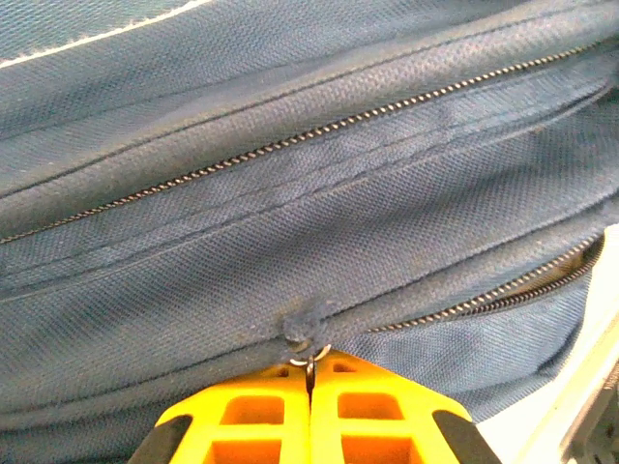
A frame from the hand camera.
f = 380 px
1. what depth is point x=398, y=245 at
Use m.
0.087 m
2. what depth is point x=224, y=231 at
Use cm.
8.1 cm
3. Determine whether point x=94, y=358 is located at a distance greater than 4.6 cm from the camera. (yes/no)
yes
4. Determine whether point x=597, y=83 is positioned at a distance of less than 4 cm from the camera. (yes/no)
no
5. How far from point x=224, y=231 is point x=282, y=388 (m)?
0.034 m
